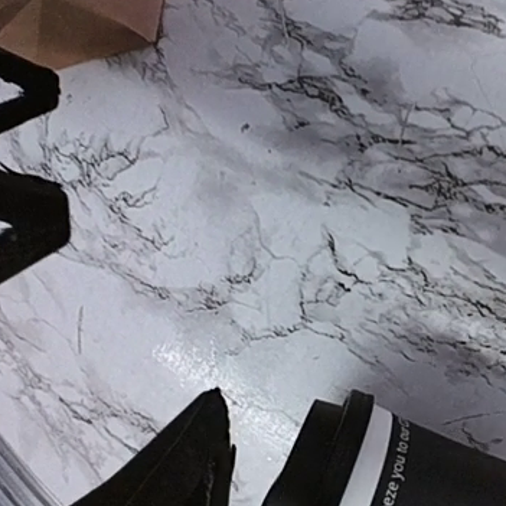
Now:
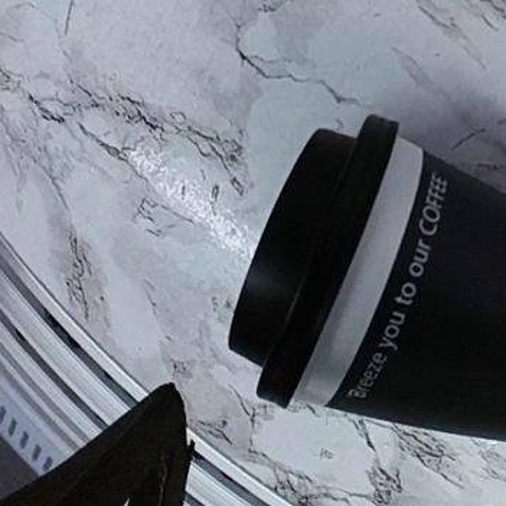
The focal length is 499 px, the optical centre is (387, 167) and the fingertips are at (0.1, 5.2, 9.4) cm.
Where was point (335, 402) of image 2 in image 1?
out of view
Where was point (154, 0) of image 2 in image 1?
[144, 337]
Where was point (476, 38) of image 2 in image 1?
[397, 370]
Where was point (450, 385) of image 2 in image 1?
out of view
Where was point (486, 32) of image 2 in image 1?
[405, 364]
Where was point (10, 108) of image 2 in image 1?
[46, 404]
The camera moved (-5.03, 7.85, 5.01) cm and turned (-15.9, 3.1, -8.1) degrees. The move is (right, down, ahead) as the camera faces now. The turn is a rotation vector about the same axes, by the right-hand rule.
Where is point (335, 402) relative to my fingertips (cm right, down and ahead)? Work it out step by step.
Same point in image 1: out of view, so can't triangulate
Depth by eye ≈ 10.9 cm
Right of the camera ≈ -1.2 cm
Down from the camera ≈ 5.6 cm
From the fingertips = (right, down, depth) - fingertips = (-1.2, 5.6, 10.9) - (0.1, 5.2, 9.4) = (-1.3, 0.4, 1.5) cm
Between the fingers? maybe
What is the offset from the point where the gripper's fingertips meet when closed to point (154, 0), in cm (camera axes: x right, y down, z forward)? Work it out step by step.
Same point in image 1: (144, 337)
Lens distortion: too large to triangulate
Depth by eye ≈ 19.5 cm
Right of the camera ≈ -10.2 cm
Down from the camera ≈ -7.3 cm
From the fingertips = (right, down, depth) - fingertips = (-10.2, -7.3, 19.5) - (0.1, 5.2, 9.4) = (-10.3, -12.5, 10.1) cm
Between the fingers? no
